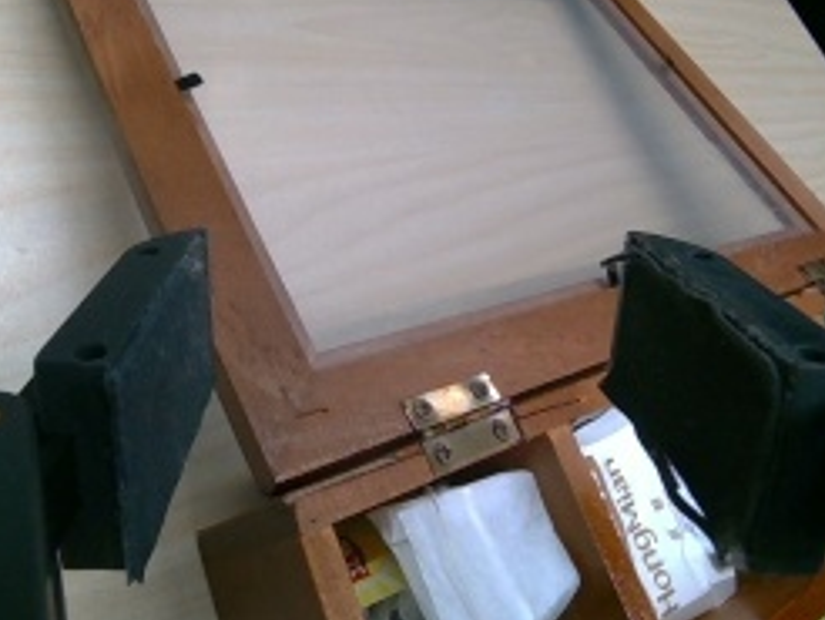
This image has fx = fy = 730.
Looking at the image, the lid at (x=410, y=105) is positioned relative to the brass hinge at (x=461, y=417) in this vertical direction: up.
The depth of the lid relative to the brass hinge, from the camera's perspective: farther.
